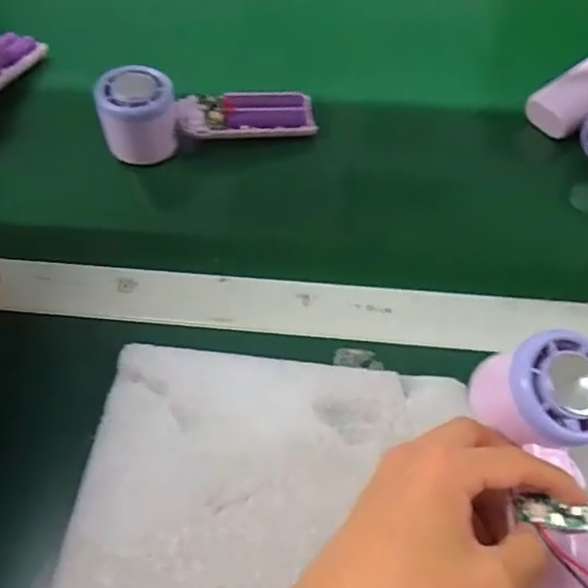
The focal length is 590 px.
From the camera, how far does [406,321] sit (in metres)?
0.386

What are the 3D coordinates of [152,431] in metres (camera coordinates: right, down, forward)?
(-0.081, 0.079, 0.336)

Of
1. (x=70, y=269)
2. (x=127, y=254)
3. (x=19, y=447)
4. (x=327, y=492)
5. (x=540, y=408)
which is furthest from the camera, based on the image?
(x=127, y=254)

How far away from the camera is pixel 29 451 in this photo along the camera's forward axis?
1.232 ft

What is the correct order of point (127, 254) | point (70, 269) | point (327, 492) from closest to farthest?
point (327, 492) < point (70, 269) < point (127, 254)

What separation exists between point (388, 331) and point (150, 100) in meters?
0.249

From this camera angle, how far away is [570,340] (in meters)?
0.295

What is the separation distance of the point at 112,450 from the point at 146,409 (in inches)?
1.13

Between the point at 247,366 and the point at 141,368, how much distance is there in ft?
0.210

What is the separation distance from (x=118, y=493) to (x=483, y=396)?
8.14 inches

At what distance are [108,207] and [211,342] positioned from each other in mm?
252

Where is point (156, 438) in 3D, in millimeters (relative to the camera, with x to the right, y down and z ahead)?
(-78, 82, 334)

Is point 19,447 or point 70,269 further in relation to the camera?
point 70,269

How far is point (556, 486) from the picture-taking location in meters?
0.266

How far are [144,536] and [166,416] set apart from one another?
6.5 centimetres

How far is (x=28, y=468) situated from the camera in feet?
1.226

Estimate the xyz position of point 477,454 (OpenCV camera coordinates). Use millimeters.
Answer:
(82, 72, 264)

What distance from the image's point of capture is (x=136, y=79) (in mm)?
449

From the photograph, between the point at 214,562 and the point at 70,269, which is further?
the point at 70,269

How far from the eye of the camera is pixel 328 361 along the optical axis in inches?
14.52

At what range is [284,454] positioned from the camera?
329 mm

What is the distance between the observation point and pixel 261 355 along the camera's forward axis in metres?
0.368

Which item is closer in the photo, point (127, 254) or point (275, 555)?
point (275, 555)
